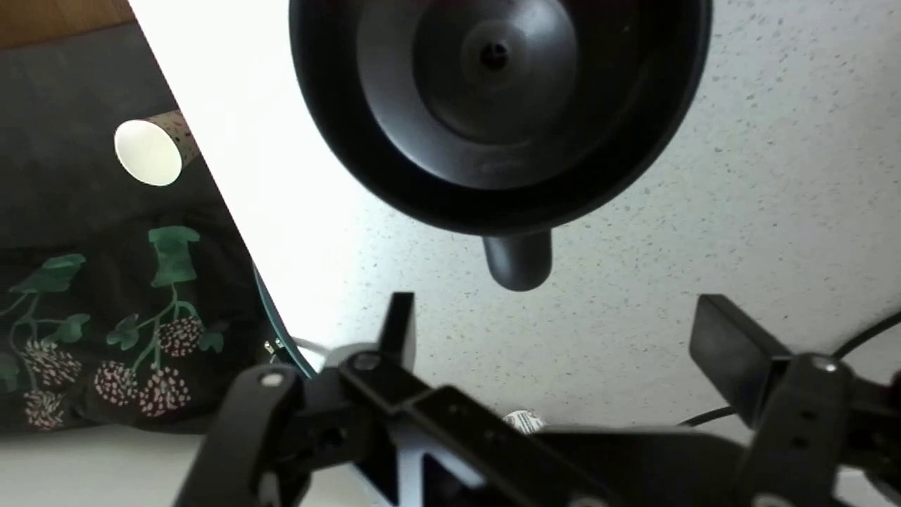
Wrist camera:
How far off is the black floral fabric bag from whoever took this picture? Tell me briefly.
About 74.3 centimeters from the camera.

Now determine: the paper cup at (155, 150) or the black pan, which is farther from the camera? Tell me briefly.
The farther one is the paper cup.

